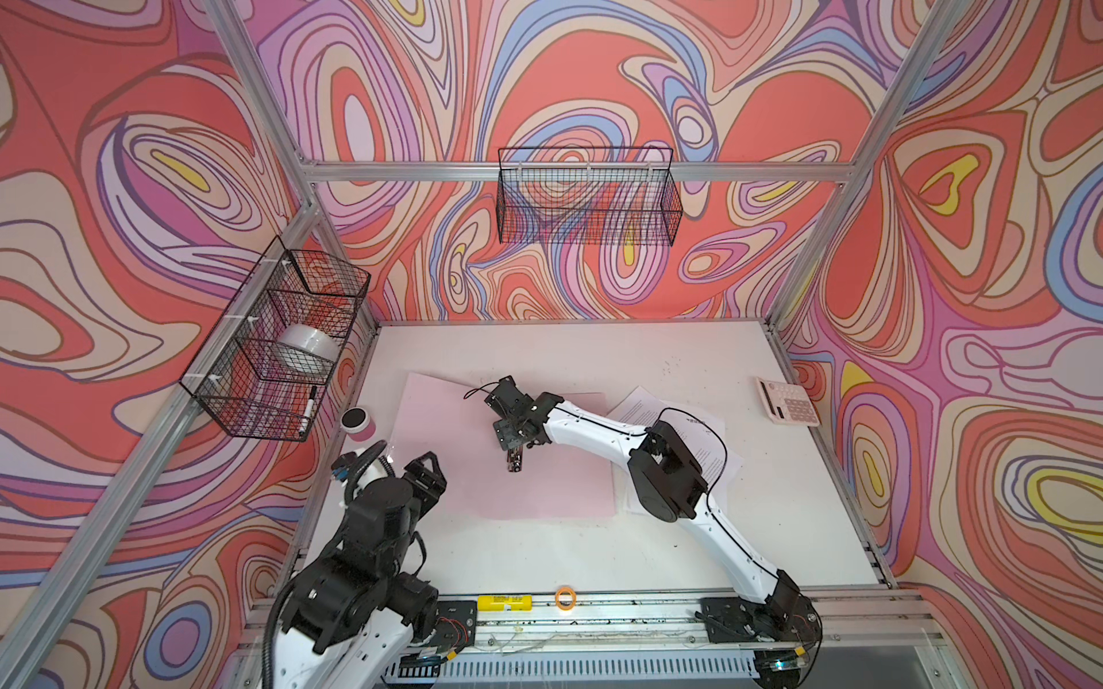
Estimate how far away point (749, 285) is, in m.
1.20
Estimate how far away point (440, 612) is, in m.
0.75
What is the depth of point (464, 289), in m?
1.19
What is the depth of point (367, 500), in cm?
49.2
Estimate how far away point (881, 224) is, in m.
0.87
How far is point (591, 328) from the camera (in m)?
1.26
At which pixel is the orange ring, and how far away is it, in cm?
(569, 590), 77.8 cm
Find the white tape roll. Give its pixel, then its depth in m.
(308, 340), 0.734 m
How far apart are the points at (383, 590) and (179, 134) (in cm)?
72.6
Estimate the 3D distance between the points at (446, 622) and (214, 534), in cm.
40.7
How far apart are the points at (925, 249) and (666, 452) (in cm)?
61.4
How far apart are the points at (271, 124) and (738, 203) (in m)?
1.02
